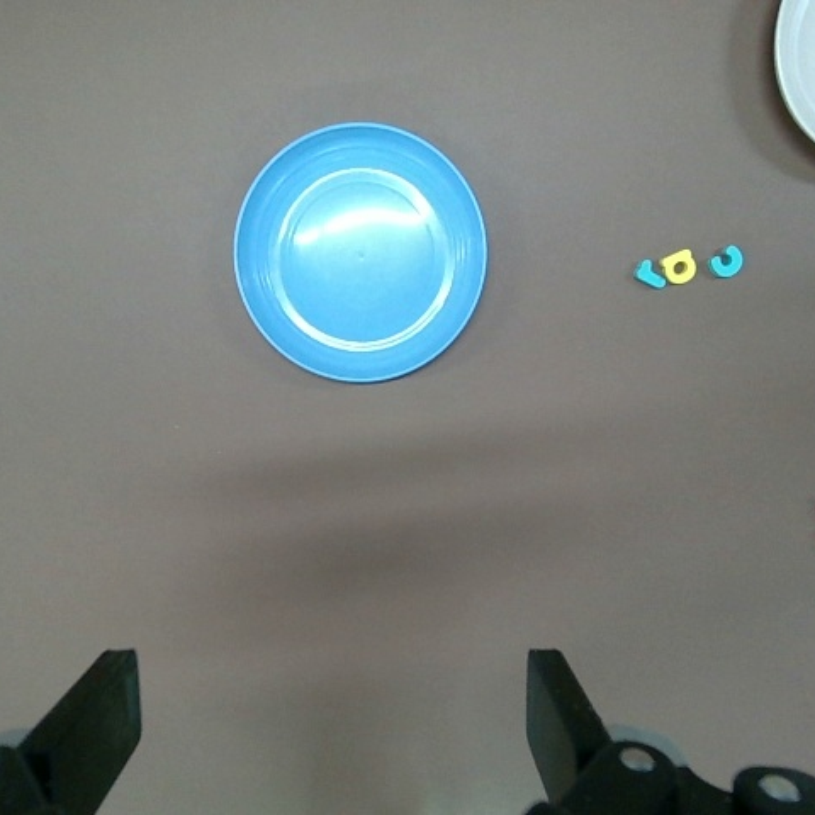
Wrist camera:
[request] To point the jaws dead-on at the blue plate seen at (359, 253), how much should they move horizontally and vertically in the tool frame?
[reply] 0.005 meters left and 0.159 meters up
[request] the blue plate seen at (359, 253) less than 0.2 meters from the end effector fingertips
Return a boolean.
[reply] False
